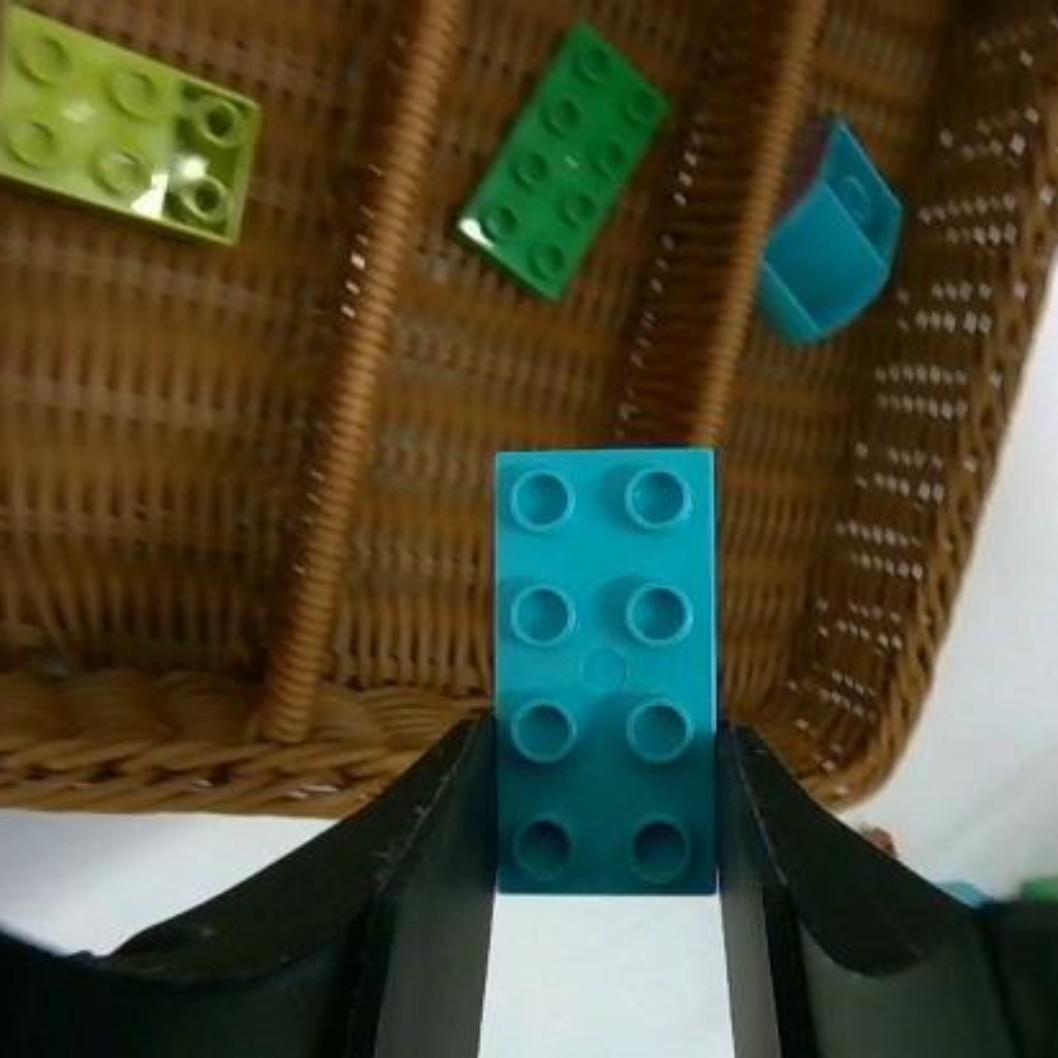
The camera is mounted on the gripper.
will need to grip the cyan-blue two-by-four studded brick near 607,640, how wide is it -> 0.031 m
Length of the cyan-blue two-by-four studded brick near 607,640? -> 0.062 m
